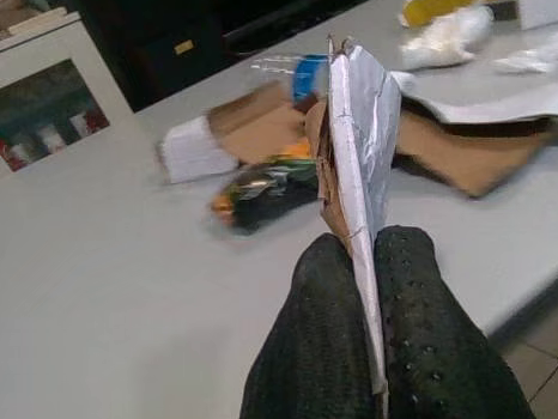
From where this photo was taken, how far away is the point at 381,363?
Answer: 64 mm.
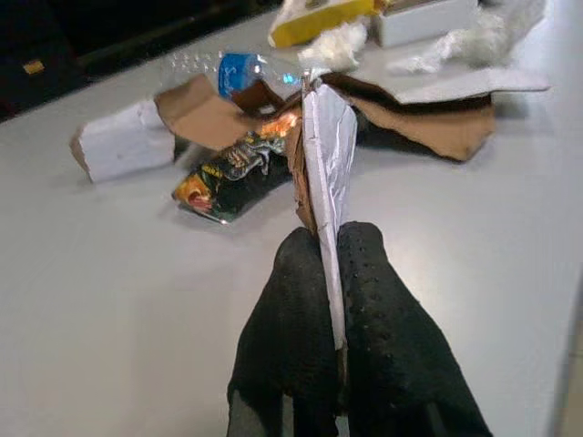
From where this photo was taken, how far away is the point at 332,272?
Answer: 72 mm.
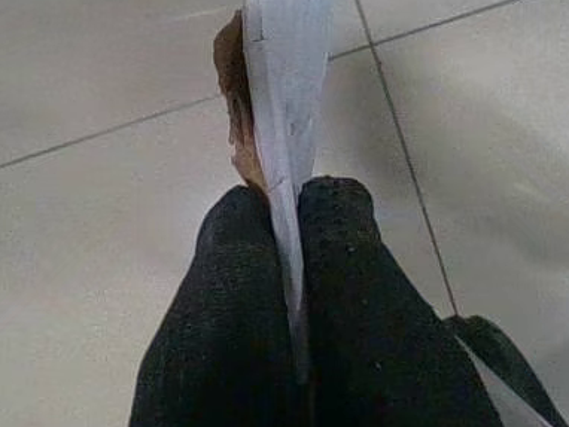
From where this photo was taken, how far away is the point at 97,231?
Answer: 648 mm.
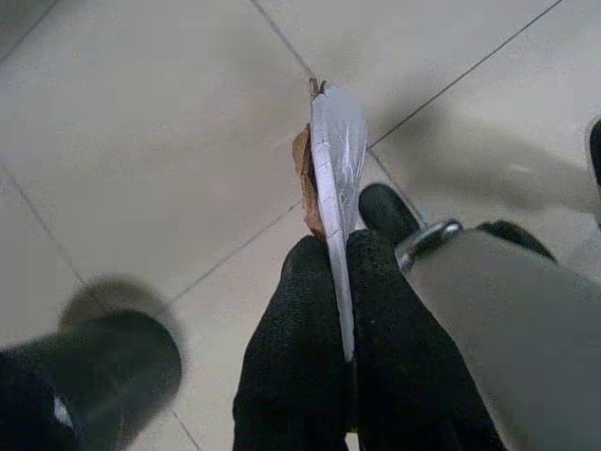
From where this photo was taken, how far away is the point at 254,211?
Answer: 654 mm.
